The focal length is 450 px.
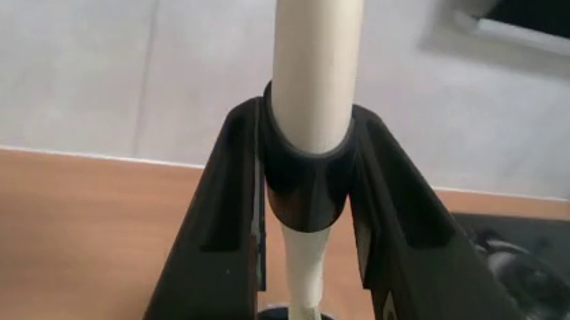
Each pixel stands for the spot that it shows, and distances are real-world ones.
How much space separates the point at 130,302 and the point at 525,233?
32.00 inches

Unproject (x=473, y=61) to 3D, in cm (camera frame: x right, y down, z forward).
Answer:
(32.5, -17.0, 76.5)

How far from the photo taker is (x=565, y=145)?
3.192 feet

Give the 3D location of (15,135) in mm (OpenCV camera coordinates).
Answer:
(-423, -39, 680)

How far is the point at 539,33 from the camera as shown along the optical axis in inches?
24.75

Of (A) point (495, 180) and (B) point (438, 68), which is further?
(A) point (495, 180)

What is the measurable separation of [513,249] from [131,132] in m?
0.733

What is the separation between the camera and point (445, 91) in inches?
31.29

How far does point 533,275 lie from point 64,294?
770 mm

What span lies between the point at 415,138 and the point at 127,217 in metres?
0.538

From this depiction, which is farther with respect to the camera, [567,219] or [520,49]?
[567,219]

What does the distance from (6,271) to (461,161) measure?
2.695 feet

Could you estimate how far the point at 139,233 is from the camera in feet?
2.034

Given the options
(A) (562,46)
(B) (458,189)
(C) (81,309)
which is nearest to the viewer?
(C) (81,309)

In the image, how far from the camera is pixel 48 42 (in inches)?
23.49

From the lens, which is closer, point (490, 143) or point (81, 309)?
point (81, 309)

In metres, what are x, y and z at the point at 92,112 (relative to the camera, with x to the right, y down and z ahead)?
(-0.301, -0.075, 0.681)

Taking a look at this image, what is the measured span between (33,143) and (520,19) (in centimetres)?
74.8

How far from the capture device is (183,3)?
599 millimetres

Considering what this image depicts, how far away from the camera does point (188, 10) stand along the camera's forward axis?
23.87 inches

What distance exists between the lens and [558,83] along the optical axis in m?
0.846

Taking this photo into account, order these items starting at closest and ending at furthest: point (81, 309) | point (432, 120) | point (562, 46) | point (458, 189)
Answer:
point (81, 309)
point (562, 46)
point (432, 120)
point (458, 189)

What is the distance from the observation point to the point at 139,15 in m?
0.597
